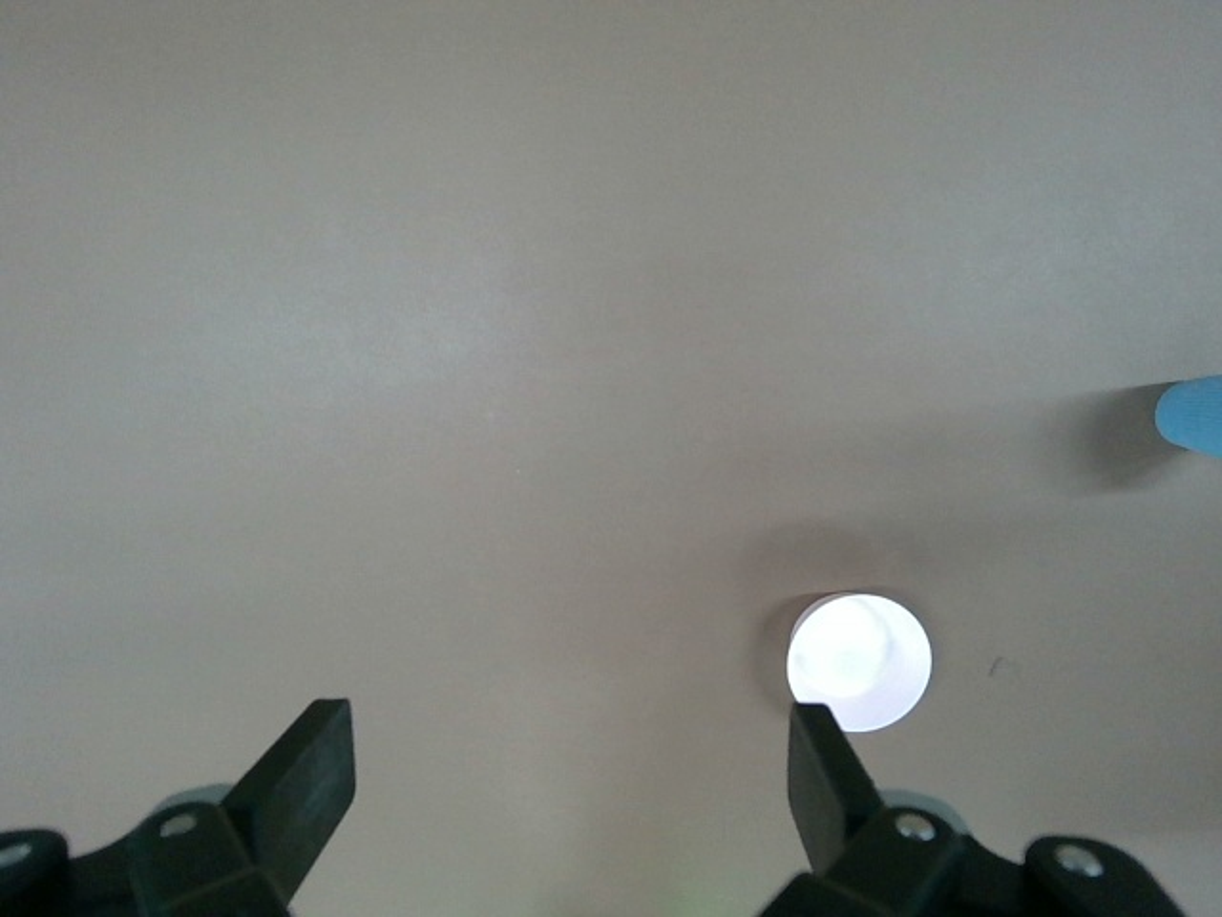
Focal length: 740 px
width (the white cup)	4.8 in
camera depth of the white cup	25.5 in
